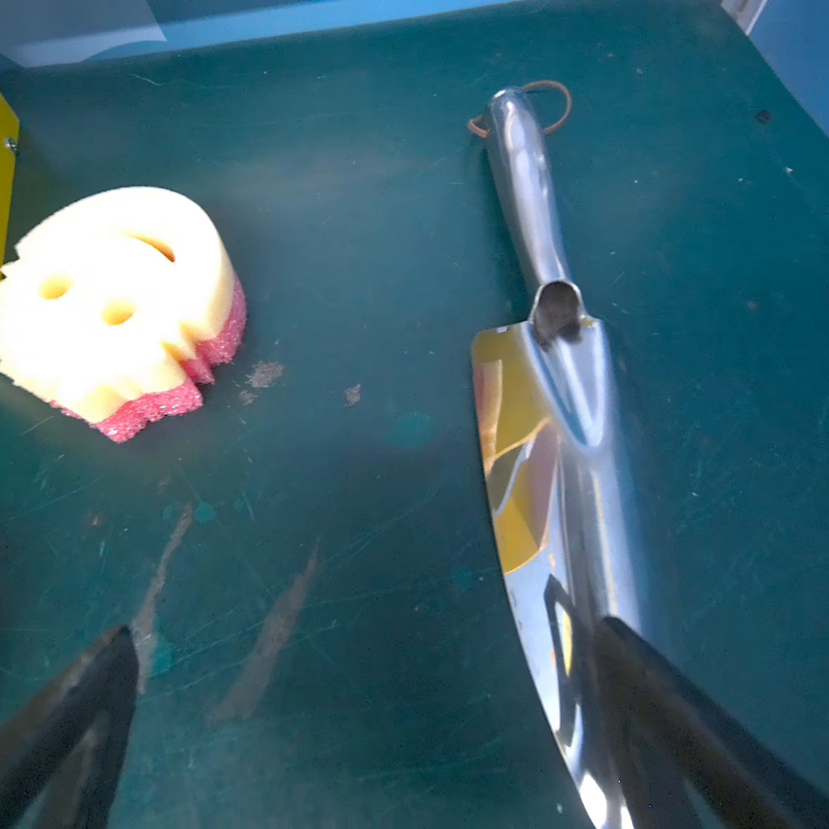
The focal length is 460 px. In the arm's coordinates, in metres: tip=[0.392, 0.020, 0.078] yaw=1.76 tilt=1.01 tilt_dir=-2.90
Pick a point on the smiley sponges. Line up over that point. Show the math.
Smiley sponges: pixel (110, 308)
Spot straight below the gripper: (369, 656)
Error right in the picture: about -0.100 m
Error up in the picture: about 0.116 m
Picture right, in the arm's axes = (cos(yaw), sin(yaw)) = (cos(1.76), sin(1.76)) = (-0.188, 0.982)
Picture up, in the arm's axes = (-sin(yaw), cos(yaw)) = (-0.982, -0.188)
Move = error right * picture right + error up * picture up = -0.100 * (-0.188, 0.982) + 0.116 * (-0.982, -0.188) = (-0.095, -0.120) m
Goal = tip + move = (0.392, 0.020) + (-0.095, -0.120) = (0.297, -0.100) m
Length of the move = sqrt((-0.095)^2 + (-0.120)^2) = 0.153 m
Lined up before the move (within 0.02 m)? 0.153 >= 0.02, so no
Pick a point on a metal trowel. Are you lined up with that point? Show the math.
Metal trowel: pixel (548, 402)
Spot straight below the gripper: (369, 656)
Error right in the picture: about 0.070 m
Error up in the picture: about 0.075 m
Picture right, in the arm's axes = (cos(yaw), sin(yaw)) = (cos(1.76), sin(1.76)) = (-0.188, 0.982)
Picture up, in the arm's axes = (-sin(yaw), cos(yaw)) = (-0.982, -0.188)
Move = error right * picture right + error up * picture up = 0.070 * (-0.188, 0.982) + 0.075 * (-0.982, -0.188) = (-0.087, 0.055) m
Goal = tip + move = (0.392, 0.020) + (-0.087, 0.055) = (0.305, 0.075) m
Length of the move = sqrt((-0.087)^2 + 0.055^2) = 0.103 m
Lined up (within 0.02 m)? 0.103 >= 0.02, so no
